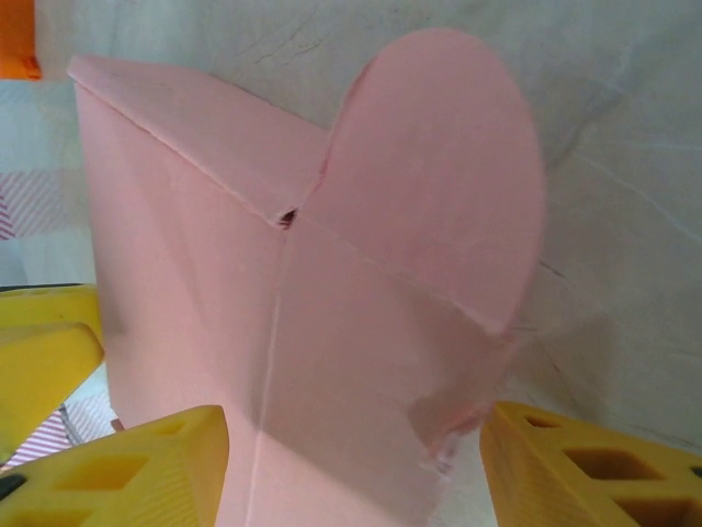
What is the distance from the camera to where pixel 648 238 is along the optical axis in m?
0.070

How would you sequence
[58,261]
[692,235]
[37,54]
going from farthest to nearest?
1. [58,261]
2. [37,54]
3. [692,235]

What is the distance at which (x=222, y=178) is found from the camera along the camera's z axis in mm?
94

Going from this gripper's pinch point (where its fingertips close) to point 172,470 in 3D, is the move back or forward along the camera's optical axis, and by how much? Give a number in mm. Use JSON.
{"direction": "back", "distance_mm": 25}

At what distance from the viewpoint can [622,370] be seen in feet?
0.257

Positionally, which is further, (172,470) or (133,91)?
(133,91)

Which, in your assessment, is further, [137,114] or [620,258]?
[137,114]

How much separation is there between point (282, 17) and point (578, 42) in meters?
0.079

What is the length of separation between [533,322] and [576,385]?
1.5cm

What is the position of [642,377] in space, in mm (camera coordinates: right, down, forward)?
(53, 20, 76)

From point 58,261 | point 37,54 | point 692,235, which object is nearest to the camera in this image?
point 692,235

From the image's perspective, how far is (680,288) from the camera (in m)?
0.069

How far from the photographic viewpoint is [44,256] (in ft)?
1.431

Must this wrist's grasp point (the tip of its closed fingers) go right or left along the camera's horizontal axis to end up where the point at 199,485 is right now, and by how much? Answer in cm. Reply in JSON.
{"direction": "left", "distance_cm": 2.8}

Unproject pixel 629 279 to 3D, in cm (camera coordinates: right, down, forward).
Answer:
(4.9, 0.2, 7.4)

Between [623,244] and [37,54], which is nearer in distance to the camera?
[623,244]

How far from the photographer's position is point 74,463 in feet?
0.222

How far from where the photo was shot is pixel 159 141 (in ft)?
0.344

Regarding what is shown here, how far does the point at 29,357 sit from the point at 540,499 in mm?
139

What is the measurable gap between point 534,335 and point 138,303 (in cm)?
12.0

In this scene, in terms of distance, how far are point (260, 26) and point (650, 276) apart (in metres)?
0.116

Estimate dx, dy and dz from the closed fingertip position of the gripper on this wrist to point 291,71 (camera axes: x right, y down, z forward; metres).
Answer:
(-0.017, -0.089, 0.027)

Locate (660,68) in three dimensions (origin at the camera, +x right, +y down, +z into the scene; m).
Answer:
(0.047, -0.029, 0.064)

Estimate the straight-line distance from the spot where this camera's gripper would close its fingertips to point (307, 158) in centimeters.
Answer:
6.3

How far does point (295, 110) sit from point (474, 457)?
0.104 m

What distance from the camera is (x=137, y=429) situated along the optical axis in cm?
7.8

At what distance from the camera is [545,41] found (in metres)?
0.074
